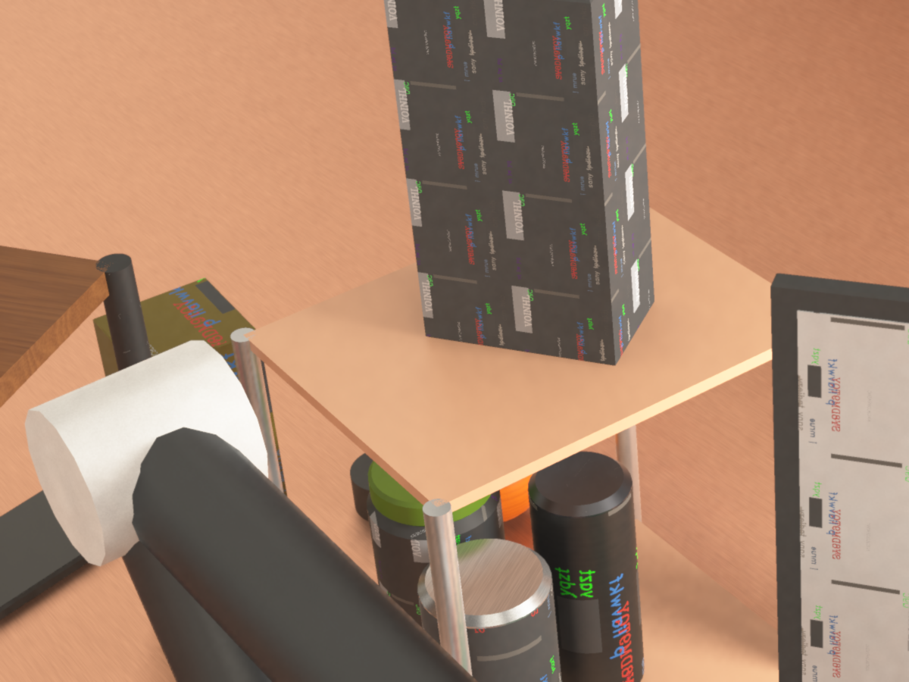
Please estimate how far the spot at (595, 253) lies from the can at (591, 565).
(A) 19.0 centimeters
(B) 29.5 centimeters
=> (A)
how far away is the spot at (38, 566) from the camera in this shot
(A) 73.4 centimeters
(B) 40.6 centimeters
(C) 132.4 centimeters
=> (C)
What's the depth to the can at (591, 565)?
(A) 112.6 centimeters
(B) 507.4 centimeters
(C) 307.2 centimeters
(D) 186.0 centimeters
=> (A)
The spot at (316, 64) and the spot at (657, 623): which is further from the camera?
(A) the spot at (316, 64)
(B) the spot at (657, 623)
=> (A)
